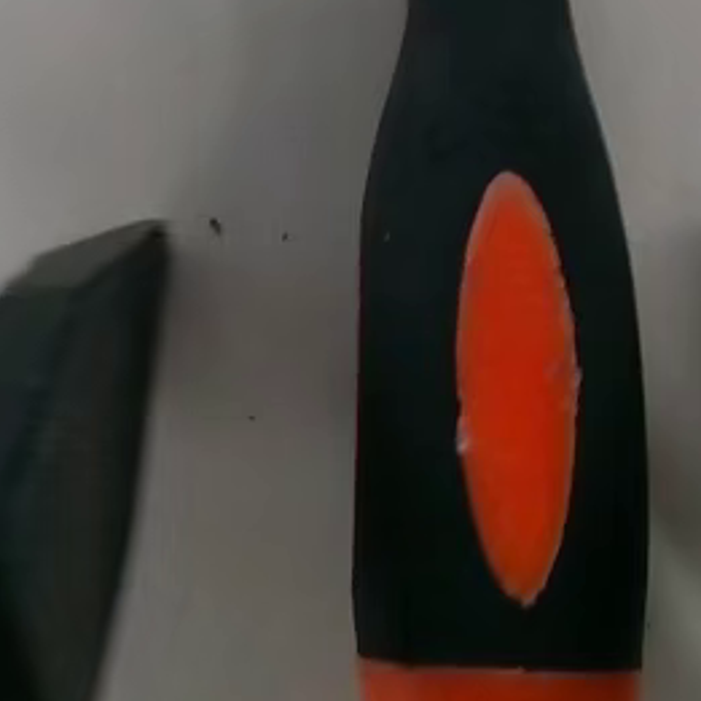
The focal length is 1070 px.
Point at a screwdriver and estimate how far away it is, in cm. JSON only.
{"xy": [498, 495], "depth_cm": 8.1}
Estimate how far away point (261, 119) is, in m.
0.105
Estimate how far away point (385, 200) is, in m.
0.091
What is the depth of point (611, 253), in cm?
8.7
